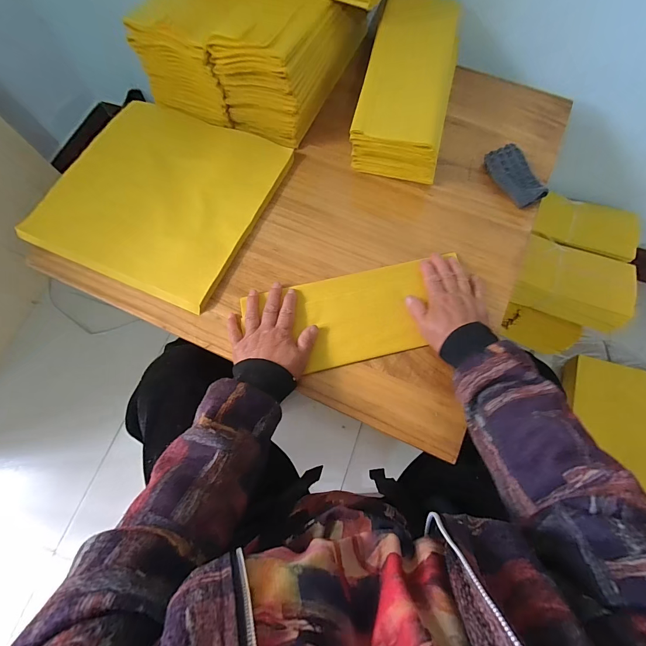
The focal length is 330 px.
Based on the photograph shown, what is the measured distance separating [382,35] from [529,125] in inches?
11.07

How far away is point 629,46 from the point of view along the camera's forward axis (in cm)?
83.6

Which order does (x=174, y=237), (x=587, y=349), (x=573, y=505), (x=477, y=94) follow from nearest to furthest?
(x=573, y=505)
(x=174, y=237)
(x=477, y=94)
(x=587, y=349)

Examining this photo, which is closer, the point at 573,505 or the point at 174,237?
the point at 573,505

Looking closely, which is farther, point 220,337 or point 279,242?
point 279,242

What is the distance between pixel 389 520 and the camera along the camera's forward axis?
32.2 centimetres

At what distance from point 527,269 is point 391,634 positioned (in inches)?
29.04

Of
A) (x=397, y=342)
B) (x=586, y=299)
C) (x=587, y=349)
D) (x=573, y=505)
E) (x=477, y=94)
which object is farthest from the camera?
(x=587, y=349)

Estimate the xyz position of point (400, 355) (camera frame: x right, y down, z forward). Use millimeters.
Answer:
(105, 44, 429)

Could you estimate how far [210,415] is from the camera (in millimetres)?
323

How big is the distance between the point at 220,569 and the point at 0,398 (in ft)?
3.363

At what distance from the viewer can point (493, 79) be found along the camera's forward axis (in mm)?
588

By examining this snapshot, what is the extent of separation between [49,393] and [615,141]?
1.766 m

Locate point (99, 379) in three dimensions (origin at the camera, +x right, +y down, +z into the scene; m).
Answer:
(-0.657, 0.169, 1.001)

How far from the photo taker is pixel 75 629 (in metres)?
0.188

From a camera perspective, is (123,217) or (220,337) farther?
(123,217)

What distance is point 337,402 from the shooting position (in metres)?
0.419

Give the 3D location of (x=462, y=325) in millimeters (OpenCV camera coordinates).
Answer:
(173, 3, 395)

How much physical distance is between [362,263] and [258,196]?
0.198 metres

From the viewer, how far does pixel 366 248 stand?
490 mm

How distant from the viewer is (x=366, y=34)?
0.629 metres

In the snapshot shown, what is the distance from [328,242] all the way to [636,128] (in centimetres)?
102.2

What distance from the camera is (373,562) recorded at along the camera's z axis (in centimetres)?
24.5
